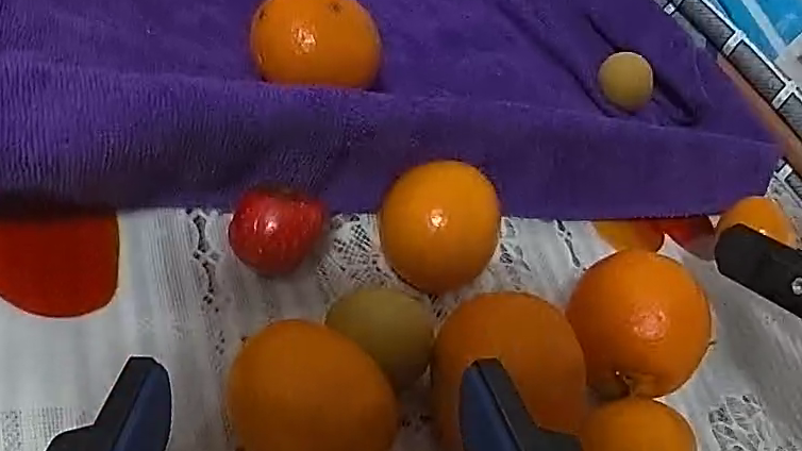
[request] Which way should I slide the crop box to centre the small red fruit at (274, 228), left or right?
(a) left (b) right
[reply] a
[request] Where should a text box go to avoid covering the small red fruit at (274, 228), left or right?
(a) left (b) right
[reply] b
